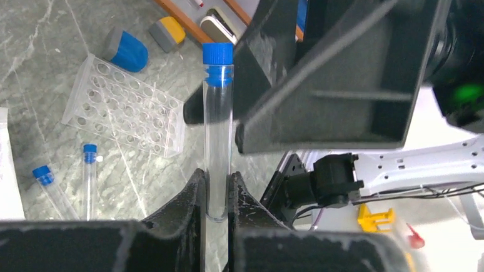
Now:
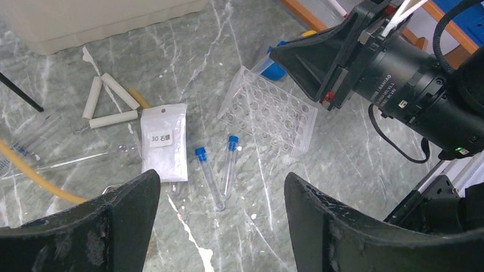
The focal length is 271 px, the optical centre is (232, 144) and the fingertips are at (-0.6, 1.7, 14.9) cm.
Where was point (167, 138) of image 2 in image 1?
out of view
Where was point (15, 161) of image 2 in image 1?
out of view
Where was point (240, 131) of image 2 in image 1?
[98, 137]
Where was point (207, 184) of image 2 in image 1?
[59, 214]
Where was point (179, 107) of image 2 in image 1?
out of view
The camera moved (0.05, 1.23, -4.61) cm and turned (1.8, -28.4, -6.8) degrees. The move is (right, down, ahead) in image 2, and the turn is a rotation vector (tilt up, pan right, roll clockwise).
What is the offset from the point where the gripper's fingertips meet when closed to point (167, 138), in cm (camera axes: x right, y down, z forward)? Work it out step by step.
In image 1: out of view, so can't triangulate
Estimated depth ~ 31.7 cm
Right of the camera = (x - centre x) * depth / focal length = (167 - 232) * 31.7 / 271 = -7.6 cm
Down from the camera = (y - centre y) * depth / focal length = (138 - 144) * 31.7 / 271 = -0.7 cm
Offset = (right, down, depth) - fingertips = (-7.6, -0.7, 31.7) - (-0.6, 1.7, 14.9) = (-7.0, -2.4, 16.8) cm
Between the fingers? no
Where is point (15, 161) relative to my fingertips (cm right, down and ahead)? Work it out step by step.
In image 1: out of view, so can't triangulate
Estimated depth ~ 25.5 cm
Right of the camera ~ -20.7 cm
Down from the camera ~ 1.5 cm
Offset = (right, down, depth) - fingertips = (-20.7, 1.5, 25.5) - (-0.6, 1.7, 14.9) = (-20.1, -0.2, 10.6) cm
Between the fingers? no
